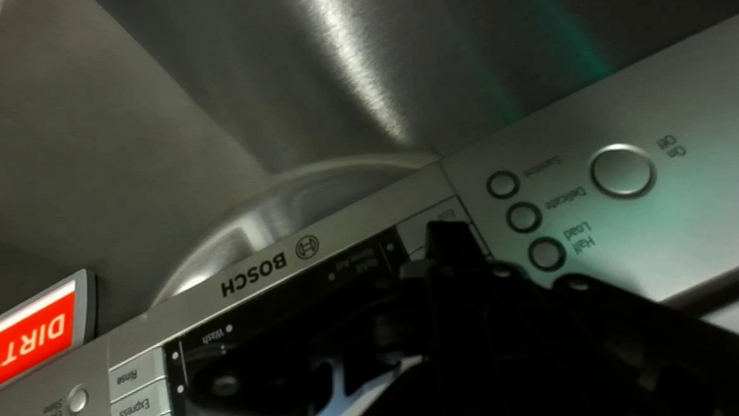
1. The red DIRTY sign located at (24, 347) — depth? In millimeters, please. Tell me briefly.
Roughly 255 mm.
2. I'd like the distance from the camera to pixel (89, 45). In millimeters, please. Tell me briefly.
Looks like 437 mm.
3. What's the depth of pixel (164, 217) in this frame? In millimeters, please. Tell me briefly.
Around 278 mm.
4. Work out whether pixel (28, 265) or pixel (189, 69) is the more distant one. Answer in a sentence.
I'd go with pixel (189, 69).
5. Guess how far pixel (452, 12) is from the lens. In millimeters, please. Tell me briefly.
277 mm.
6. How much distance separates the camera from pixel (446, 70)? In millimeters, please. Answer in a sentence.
It's about 256 mm away.
